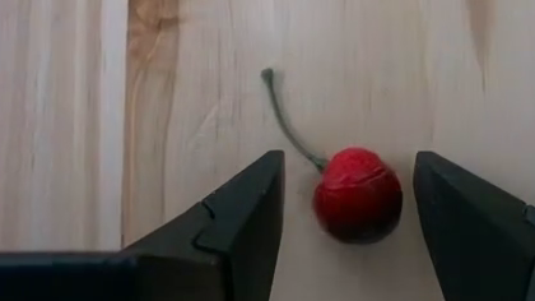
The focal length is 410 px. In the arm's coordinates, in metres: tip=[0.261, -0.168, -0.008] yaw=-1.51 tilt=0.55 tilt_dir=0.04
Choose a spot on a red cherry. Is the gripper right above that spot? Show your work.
Red cherry: pixel (358, 195)
Spot straight below the gripper: (358, 173)
Error right in the image ≈ 0.000 m
Error up in the image ≈ -0.005 m
Image right, in the arm's axes = (cos(yaw), sin(yaw)) = (cos(-1.51), sin(-1.51)) = (0.061, -0.998)
Image up, in the arm's axes = (-sin(yaw), cos(yaw)) = (0.998, 0.061)
Move = error right · image right + error up · image up = 0.000 · (0.061, -0.998) + (-0.005) · (0.998, 0.061) = (-0.005, 0.000) m
New position = tip + move = (0.261, -0.168) + (-0.005, 0.000) = (0.256, -0.168) m
Length of the move = √((-0.005)² + 0.000²) = 0.005 m
Lined up (within 0.02 m)? 0.005 < 0.02, so yes
